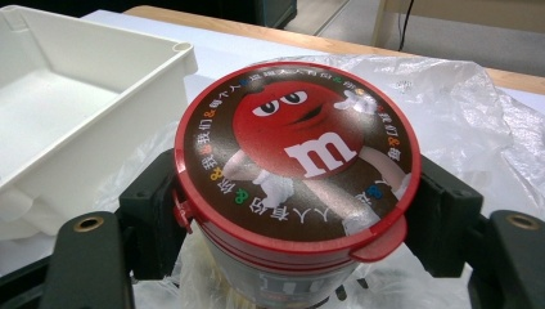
> Work out which of the surface at column 512, row 54 and the surface at column 165, row 229 is closer to the camera.
surface at column 165, row 229
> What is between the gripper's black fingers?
A round container with a red-rimmed lid
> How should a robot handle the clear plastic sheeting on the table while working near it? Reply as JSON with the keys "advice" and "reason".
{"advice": "keep the fingers from snagging it", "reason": "thin, loose plastic can catch and drag"}
> What depth does the camera see the tub at column 296, row 160 at? Use inches. No need to be exact. Digits only.
3
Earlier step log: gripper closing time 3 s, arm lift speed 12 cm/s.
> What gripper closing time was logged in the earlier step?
3 s
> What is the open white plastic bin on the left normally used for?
Holding or storing items
